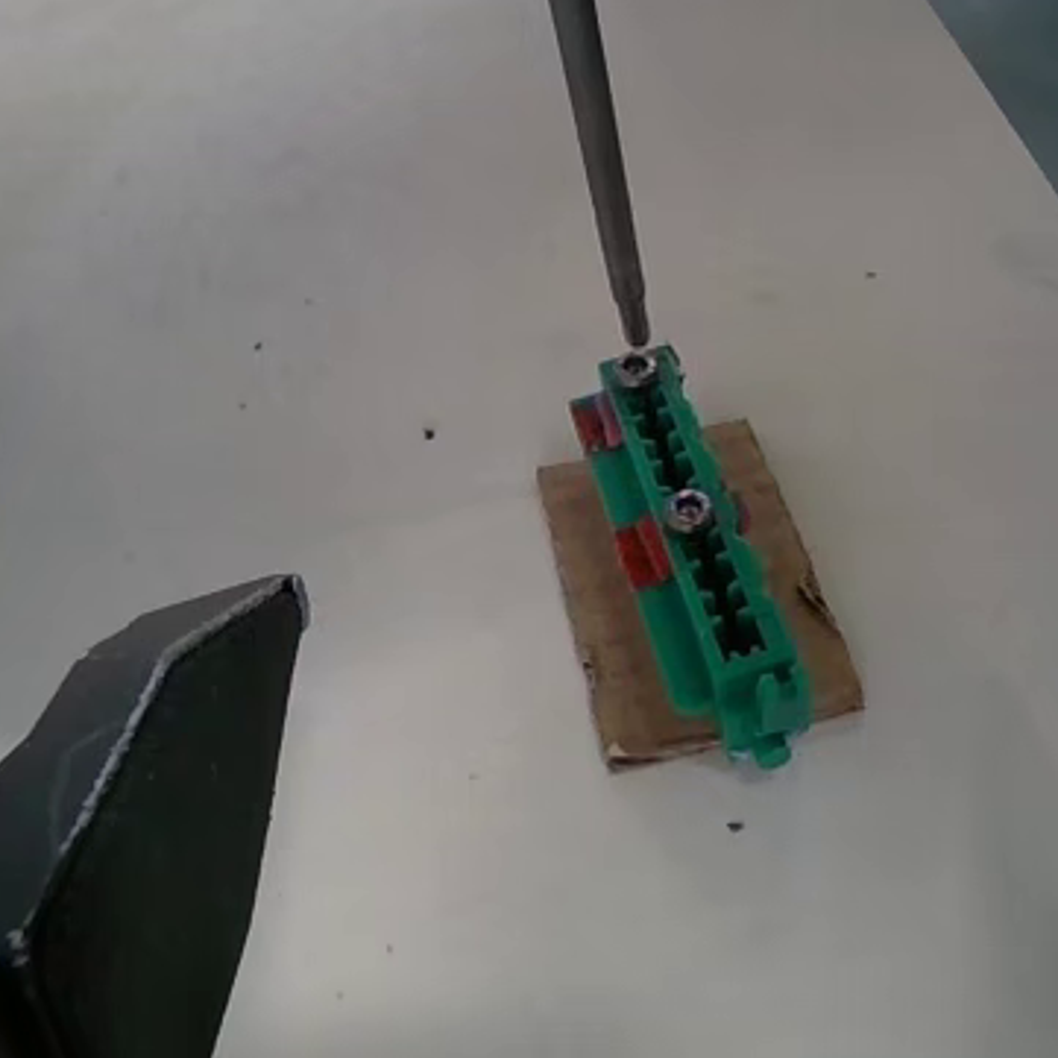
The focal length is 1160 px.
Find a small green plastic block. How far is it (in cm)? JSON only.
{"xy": [722, 646], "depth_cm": 11.6}
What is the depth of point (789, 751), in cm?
11.7
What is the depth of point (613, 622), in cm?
13.0
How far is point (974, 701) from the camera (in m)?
0.124
